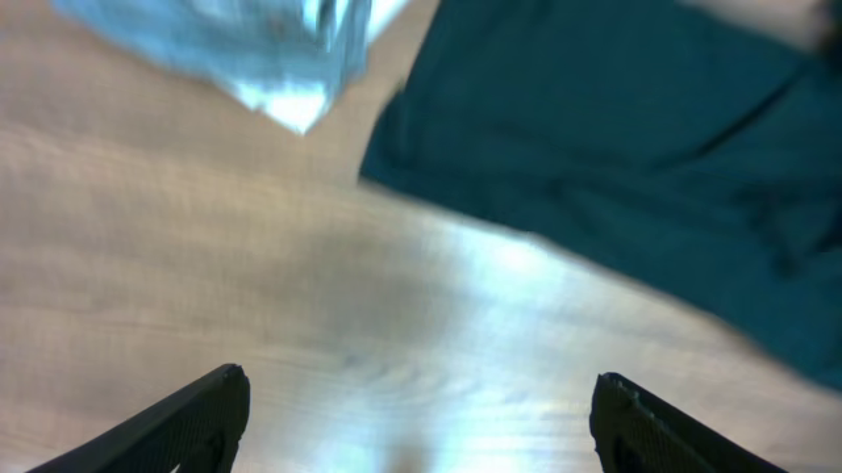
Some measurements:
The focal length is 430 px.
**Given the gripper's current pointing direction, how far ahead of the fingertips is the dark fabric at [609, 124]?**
368 mm or so.

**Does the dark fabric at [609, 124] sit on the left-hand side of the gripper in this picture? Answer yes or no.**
no

